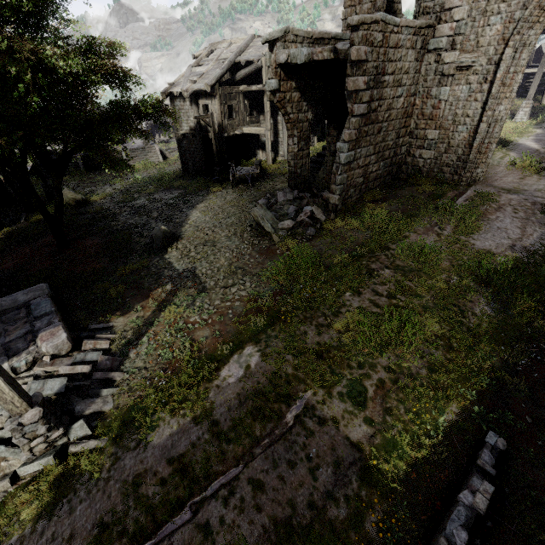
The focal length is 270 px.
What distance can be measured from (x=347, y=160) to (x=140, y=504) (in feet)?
39.2

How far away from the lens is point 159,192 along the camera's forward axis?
784 inches

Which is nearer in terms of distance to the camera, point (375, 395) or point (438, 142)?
point (375, 395)

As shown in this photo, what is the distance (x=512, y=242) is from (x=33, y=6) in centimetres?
1766

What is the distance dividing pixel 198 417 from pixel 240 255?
6.26 m

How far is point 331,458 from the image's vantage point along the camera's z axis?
15.9 ft

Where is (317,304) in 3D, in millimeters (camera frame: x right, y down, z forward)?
(1306, 933, 7961)

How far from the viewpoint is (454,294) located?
7.54 m

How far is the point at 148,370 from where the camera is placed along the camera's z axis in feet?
22.9

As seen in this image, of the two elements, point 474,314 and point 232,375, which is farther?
point 474,314

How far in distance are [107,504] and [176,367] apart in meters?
2.77

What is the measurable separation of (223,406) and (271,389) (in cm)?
108

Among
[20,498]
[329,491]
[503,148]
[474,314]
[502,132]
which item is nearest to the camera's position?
[329,491]

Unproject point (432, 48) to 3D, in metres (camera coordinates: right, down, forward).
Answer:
(6.71, -9.40, 11.45)

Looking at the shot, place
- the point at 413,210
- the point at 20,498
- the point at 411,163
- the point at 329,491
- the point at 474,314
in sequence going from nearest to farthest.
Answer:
1. the point at 329,491
2. the point at 20,498
3. the point at 474,314
4. the point at 413,210
5. the point at 411,163

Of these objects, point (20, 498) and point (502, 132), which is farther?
point (502, 132)

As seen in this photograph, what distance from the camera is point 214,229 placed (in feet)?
42.4

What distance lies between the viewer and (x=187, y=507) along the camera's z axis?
458 cm

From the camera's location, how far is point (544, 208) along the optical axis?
33.3ft

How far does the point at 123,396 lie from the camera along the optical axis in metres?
6.47

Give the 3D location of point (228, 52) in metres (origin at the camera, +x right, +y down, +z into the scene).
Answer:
(-3.27, -16.43, 20.34)

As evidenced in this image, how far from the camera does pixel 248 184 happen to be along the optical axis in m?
18.0

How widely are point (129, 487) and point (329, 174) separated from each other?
51.3ft
